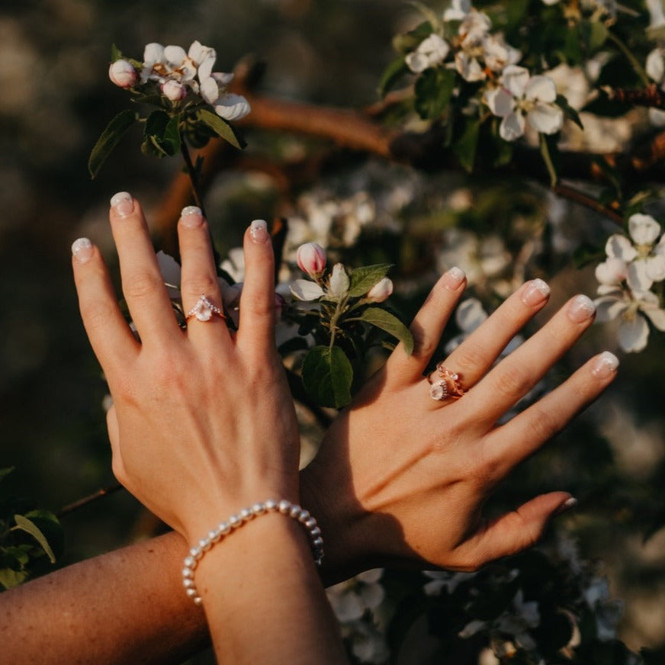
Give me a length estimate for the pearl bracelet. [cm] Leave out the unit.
6.5
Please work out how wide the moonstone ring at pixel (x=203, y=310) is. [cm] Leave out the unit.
1.7
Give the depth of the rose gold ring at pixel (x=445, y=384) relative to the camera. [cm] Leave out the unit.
64.9
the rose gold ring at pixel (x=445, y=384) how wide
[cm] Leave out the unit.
2.0
